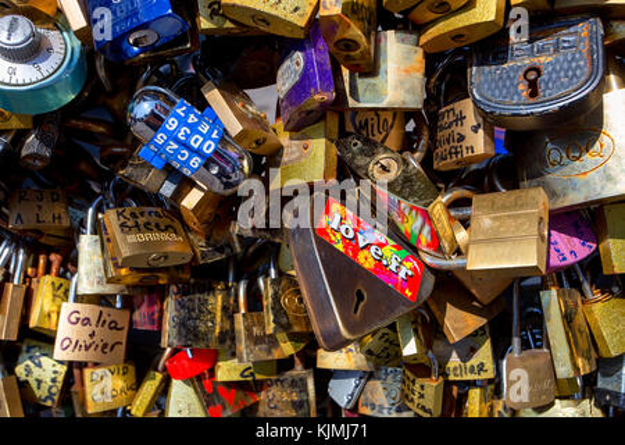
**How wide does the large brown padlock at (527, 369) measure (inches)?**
1.0 inches

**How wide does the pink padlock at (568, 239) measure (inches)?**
1.4 inches

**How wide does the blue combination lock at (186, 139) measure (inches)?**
1.7 inches

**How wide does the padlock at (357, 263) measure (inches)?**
2.8 inches

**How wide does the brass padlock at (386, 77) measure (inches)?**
1.7 inches

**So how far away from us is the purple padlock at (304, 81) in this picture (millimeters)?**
536 millimeters

